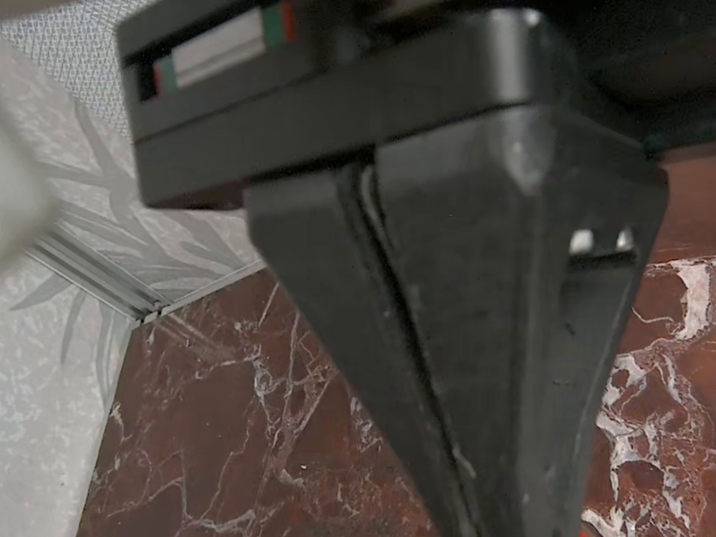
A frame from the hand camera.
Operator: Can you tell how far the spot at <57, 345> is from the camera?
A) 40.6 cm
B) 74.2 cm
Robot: B
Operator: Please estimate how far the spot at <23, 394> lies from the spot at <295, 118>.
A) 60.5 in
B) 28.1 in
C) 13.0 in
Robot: B
